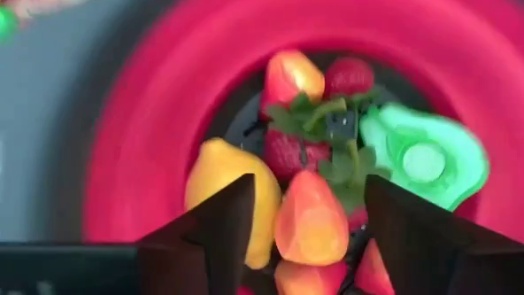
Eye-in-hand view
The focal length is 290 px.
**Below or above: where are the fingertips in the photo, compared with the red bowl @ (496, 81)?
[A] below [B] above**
A

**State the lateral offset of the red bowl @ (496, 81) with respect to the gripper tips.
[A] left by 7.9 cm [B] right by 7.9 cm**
B

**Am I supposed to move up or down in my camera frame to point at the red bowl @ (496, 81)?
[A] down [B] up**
B

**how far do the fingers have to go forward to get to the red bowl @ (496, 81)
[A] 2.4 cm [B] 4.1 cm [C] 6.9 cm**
A

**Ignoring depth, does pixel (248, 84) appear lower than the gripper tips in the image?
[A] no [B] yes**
A

